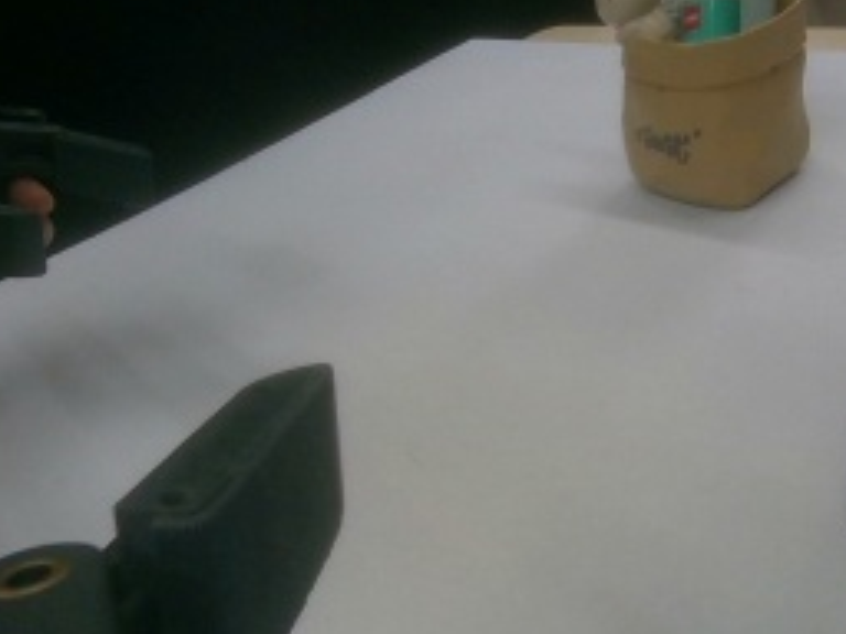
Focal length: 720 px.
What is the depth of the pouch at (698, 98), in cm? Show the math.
Real span: about 7.5 cm
Edges: (625, 101), (800, 96)
Span in the image = sqrt((800 - 625)^2 + (101 - 96)^2) = 175 px
Depth = focal length * real span / span in the image = 720 * 7.5 / 175 = 30.9 cm
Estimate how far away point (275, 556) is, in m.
0.076
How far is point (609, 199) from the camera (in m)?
0.365
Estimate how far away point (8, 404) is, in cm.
35.1
